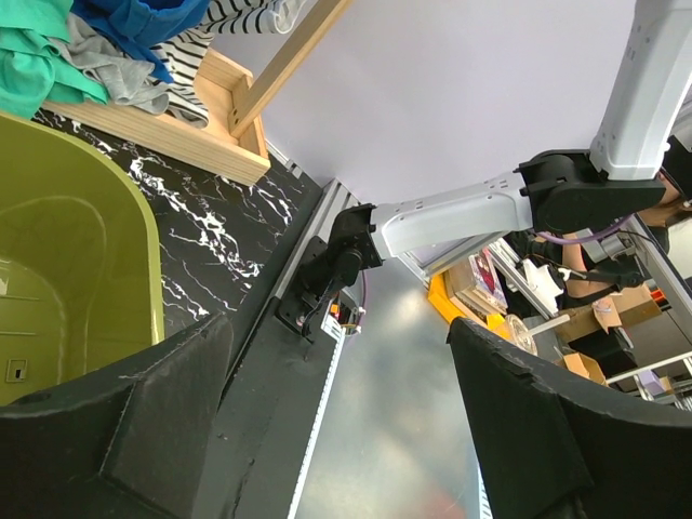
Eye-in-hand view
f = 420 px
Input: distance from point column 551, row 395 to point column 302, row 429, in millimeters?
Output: 468 mm
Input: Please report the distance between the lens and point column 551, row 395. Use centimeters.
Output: 7.8 cm
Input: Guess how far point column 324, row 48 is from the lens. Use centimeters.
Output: 73.7 cm
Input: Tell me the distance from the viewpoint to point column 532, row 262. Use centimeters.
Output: 153.9 cm
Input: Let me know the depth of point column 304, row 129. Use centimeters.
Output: 83.6 cm
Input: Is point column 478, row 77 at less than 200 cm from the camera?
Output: Yes
